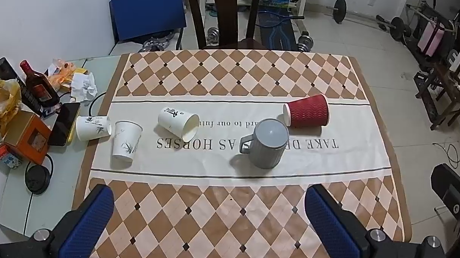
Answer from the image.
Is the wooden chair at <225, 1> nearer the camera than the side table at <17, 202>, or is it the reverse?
I'd say the side table.
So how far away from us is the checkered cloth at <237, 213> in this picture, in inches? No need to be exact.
19 inches.
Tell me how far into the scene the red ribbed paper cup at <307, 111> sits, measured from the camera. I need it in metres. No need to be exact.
Somewhere near 0.54 metres.
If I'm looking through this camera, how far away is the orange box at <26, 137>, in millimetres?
Maybe 491 millimetres.
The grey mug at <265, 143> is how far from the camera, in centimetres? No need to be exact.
About 46 centimetres from the camera.
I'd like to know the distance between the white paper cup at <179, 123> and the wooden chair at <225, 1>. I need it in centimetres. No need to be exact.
Approximately 87 centimetres.
